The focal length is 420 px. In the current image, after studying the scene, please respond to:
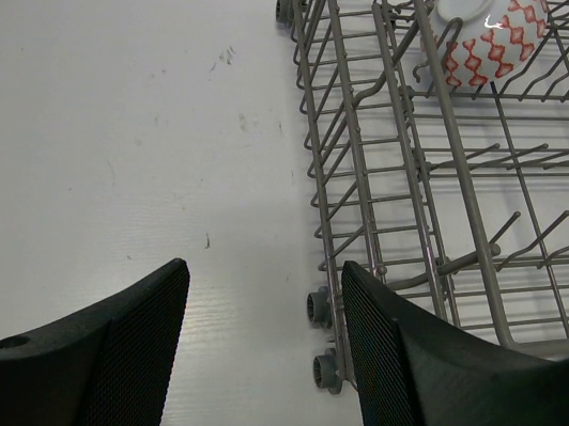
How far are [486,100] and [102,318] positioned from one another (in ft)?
1.655

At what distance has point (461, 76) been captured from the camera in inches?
16.13

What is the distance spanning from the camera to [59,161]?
0.388 meters

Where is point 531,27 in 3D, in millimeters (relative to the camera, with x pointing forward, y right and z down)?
(374, 220, -166)

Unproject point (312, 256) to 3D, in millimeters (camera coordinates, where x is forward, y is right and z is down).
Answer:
(393, 26, 41)

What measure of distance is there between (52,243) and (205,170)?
0.494ft

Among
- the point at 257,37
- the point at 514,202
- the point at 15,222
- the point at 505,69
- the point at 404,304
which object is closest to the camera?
the point at 404,304

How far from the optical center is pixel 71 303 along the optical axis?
13.51 inches

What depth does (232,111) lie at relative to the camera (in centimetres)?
43.8

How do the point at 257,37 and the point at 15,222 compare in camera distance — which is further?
the point at 257,37

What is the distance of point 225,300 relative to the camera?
364 millimetres

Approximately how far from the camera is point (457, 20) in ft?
1.237

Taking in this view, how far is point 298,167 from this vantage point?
0.426 m

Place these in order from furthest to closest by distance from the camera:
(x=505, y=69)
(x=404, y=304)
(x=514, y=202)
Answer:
(x=514, y=202) → (x=505, y=69) → (x=404, y=304)

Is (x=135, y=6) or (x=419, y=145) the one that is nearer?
(x=419, y=145)

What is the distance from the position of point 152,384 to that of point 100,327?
0.034 m

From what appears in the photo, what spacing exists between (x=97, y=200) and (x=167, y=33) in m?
0.208

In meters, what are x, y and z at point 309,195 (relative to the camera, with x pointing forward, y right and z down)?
(0.416, 0.025, -0.017)

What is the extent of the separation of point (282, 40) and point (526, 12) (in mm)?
245

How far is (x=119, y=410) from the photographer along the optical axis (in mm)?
88

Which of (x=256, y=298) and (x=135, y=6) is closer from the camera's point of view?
(x=256, y=298)

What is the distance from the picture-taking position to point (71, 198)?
376mm

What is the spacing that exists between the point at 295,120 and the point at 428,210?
0.544ft
